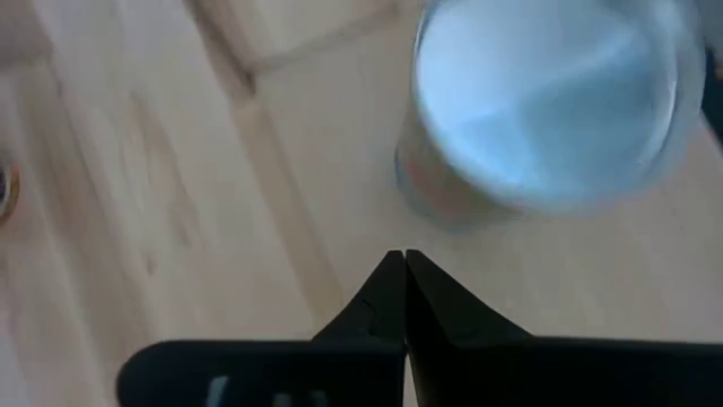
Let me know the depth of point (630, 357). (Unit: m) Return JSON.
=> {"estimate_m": 0.034}
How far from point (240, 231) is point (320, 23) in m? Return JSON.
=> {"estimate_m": 0.148}
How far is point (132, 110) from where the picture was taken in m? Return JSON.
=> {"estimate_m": 0.240}
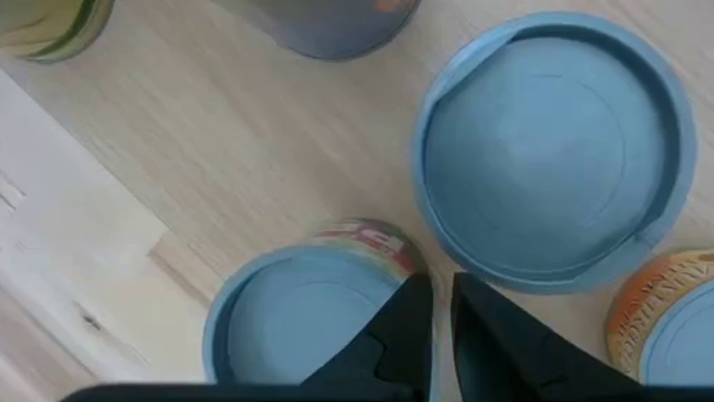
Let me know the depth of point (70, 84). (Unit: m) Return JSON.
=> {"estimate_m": 0.195}
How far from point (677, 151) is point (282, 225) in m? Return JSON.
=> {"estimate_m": 0.132}
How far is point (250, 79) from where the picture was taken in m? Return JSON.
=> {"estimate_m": 0.178}
